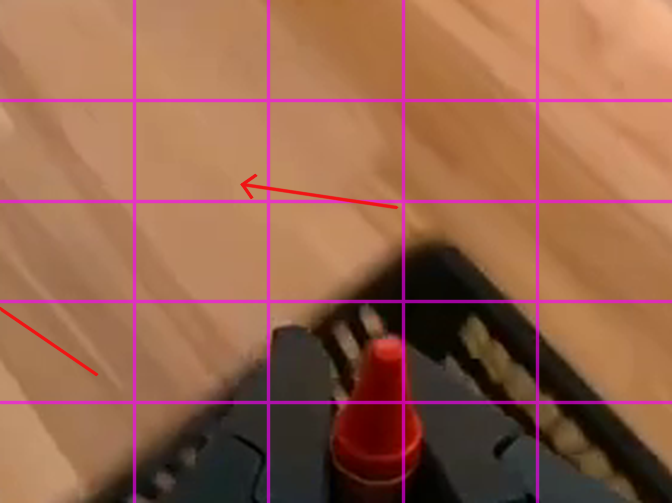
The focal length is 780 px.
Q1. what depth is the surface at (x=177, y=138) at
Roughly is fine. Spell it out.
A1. twenty-four centimetres

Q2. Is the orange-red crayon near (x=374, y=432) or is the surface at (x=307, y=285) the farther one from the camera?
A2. the surface at (x=307, y=285)

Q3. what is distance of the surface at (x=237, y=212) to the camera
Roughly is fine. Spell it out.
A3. twenty-three centimetres

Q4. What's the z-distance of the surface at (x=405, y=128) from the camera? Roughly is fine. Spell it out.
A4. twenty-four centimetres

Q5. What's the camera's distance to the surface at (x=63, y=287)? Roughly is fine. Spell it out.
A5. twenty-two centimetres

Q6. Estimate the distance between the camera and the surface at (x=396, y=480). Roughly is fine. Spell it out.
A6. seven centimetres

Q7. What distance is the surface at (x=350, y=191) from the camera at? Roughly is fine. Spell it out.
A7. twenty-three centimetres

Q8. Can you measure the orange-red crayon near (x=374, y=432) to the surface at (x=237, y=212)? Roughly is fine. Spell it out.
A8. sixteen centimetres

